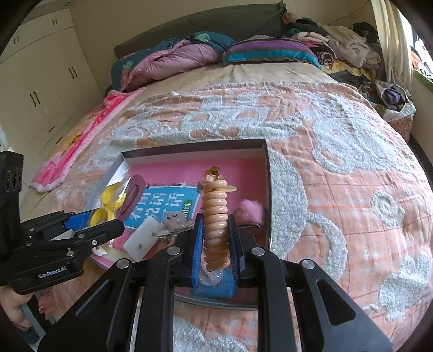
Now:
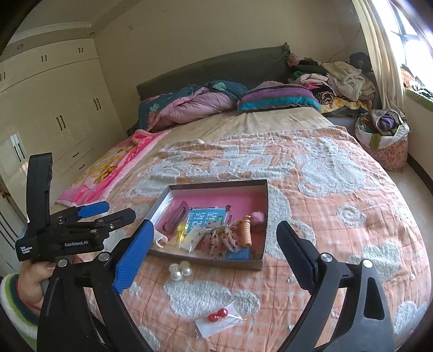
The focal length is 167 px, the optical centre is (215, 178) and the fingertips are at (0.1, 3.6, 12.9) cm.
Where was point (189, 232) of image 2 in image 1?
[140, 226]
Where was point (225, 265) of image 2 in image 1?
[192, 303]
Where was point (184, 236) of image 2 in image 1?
[130, 233]
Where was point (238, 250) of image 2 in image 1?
[215, 283]
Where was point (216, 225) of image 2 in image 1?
[179, 224]
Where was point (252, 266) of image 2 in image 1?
[239, 309]
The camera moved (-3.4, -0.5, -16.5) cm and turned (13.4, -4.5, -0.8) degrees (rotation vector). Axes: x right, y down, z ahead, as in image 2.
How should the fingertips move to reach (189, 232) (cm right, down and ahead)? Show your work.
Match in image 1: (140, 226)
Lens distortion: too large to triangulate
Depth ~ 36.1 cm
Right of the camera ~ -5.8 cm
Down from the camera ~ 12.3 cm
Offset = (right, down, depth) - fingertips = (-5.8, 12.3, 36.1) - (0.1, 3.6, 12.9) = (-5.9, 8.7, 23.2) cm
Between the fingers? no
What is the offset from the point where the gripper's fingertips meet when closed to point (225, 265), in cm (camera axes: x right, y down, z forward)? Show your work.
Match in image 1: (192, 303)
Lens distortion: too large to triangulate
Depth ~ 27.1 cm
Right of the camera ~ 1.8 cm
Down from the camera ~ 15.8 cm
Offset = (right, down, depth) - fingertips = (1.8, 15.8, 27.1) - (0.1, 3.6, 12.9) = (1.7, 12.2, 14.2) cm
Between the fingers? no
